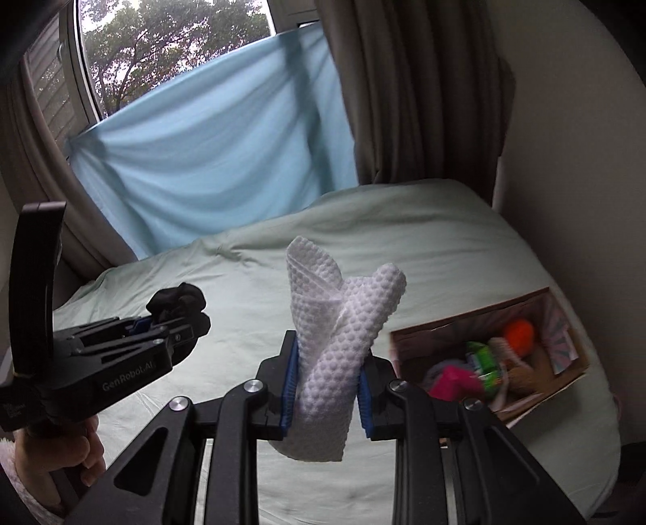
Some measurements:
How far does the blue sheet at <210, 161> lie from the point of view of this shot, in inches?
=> 31.0 in.
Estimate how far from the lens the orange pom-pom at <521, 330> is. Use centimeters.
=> 28.5 cm.
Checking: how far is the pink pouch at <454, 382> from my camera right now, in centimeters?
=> 23.9 cm.
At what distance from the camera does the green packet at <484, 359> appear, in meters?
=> 0.288 m.
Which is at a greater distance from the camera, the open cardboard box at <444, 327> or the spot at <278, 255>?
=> The spot at <278, 255>.
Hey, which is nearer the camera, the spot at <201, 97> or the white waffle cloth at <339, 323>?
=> The white waffle cloth at <339, 323>.
